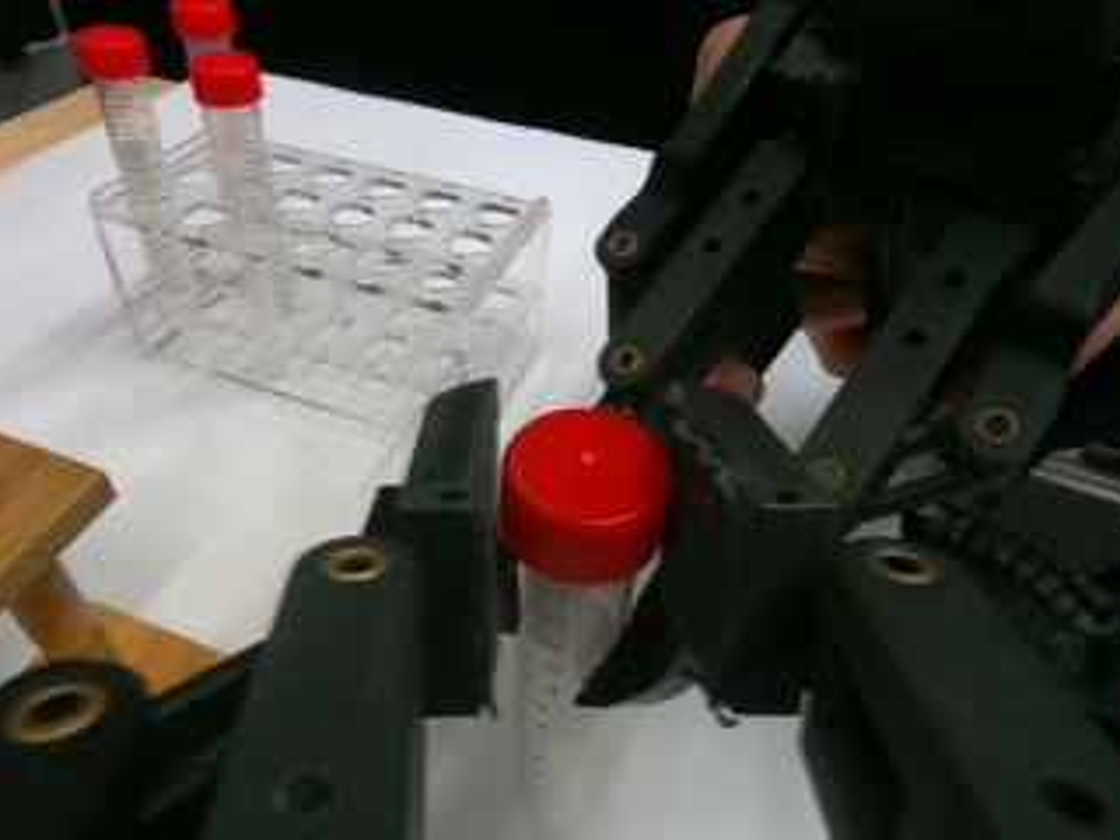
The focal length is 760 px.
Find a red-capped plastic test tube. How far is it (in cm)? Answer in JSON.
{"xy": [225, 71], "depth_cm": 23.1}
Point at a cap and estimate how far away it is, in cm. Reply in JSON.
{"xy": [586, 470], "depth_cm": 8.9}
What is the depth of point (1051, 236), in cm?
11.1
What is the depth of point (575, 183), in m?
0.462
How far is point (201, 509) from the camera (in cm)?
26.7
